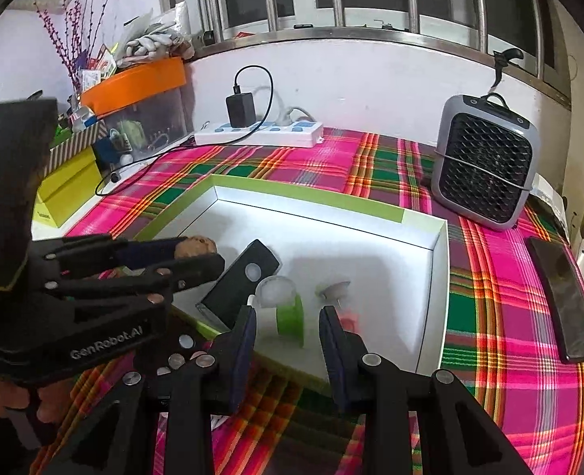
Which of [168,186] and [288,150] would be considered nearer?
[168,186]

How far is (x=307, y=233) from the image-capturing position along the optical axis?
0.23 meters

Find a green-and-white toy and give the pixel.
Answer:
(283, 315)

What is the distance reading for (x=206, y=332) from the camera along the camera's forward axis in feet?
0.43

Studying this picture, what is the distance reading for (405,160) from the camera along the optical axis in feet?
1.14

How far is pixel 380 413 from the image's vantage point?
51mm

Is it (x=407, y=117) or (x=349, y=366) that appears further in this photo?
(x=407, y=117)

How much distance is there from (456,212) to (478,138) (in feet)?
0.30

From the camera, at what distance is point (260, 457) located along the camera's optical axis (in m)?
0.09

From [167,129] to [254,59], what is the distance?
26.2cm

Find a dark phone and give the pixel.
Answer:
(564,299)

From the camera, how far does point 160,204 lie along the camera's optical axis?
0.975ft

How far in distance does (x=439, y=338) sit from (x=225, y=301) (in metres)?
0.13

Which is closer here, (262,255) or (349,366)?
(349,366)

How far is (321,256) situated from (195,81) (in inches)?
22.45

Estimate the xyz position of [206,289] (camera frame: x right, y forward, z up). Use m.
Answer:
(-0.068, 0.185, -0.041)

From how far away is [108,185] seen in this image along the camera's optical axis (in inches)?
15.16

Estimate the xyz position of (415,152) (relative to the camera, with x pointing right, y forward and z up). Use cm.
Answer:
(21.4, 37.5, 14.9)

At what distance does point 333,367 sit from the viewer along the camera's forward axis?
0.08m
